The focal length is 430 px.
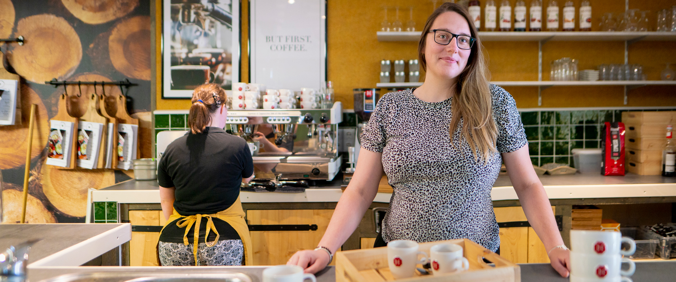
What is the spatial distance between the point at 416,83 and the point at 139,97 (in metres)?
2.29

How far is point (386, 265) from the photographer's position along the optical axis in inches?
38.3

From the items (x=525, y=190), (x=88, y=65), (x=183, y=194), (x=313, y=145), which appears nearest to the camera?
(x=525, y=190)

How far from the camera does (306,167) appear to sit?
2.71 meters

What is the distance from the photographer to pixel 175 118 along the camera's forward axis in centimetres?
337

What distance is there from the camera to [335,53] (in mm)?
3357

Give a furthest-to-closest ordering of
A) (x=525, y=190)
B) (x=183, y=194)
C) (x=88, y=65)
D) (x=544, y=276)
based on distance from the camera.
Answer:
1. (x=88, y=65)
2. (x=183, y=194)
3. (x=525, y=190)
4. (x=544, y=276)

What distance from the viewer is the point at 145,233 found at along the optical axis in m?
2.62

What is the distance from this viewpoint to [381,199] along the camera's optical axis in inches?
98.3

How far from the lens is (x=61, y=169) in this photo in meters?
3.70

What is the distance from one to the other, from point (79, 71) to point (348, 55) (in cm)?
228

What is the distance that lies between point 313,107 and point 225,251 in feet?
4.40

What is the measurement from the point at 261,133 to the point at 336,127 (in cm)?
52

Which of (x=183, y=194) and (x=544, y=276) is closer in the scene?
(x=544, y=276)

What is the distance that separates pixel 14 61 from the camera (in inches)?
145

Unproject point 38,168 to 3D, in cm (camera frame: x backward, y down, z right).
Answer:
(-374, 24, -258)

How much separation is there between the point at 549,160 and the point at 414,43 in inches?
55.0

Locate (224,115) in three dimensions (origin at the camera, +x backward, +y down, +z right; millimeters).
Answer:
(-2197, -131, -577)

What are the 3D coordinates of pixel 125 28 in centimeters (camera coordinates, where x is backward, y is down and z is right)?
(-361, -93, -177)

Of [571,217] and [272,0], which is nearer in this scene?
[571,217]

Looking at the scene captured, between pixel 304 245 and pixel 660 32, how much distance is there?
2.87 meters

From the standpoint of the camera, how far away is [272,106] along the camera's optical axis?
289cm
